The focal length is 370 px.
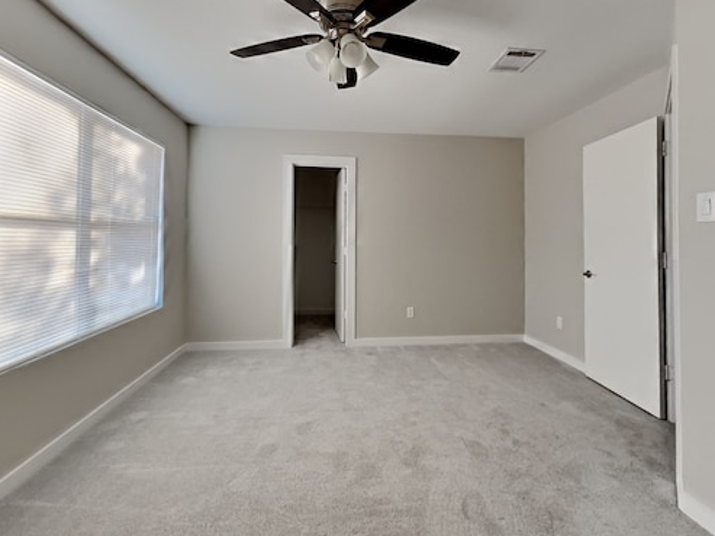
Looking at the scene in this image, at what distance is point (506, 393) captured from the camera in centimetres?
290

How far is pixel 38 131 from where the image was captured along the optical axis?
6.11 ft

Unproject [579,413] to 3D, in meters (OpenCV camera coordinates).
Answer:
(1.50, 0.97, 2.56)

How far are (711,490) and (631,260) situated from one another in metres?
1.61

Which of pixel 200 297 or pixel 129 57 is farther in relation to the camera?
pixel 200 297

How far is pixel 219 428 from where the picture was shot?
242 cm

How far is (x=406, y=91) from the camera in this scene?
9.42 ft

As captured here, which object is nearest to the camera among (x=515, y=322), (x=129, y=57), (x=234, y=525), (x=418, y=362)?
(x=234, y=525)

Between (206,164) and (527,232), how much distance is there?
3692mm

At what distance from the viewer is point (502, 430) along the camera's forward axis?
2347 millimetres

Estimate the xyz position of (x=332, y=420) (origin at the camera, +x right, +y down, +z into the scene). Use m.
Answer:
(-0.16, 0.98, 2.50)

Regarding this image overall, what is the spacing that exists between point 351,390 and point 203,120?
3.00m

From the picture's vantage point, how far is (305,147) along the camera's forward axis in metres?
4.00

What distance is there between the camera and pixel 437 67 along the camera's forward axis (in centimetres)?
242

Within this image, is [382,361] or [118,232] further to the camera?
[382,361]

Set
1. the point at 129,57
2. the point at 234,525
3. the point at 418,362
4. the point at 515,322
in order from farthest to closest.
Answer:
the point at 515,322, the point at 418,362, the point at 129,57, the point at 234,525

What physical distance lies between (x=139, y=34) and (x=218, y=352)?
2.94m

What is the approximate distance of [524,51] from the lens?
2178 millimetres

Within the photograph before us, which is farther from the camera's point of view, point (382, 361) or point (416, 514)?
point (382, 361)

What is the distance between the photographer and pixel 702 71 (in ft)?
4.73

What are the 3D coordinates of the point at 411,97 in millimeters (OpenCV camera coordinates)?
(454, -1441, 2995)

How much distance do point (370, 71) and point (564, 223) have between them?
2669mm

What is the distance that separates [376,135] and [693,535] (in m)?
3.79
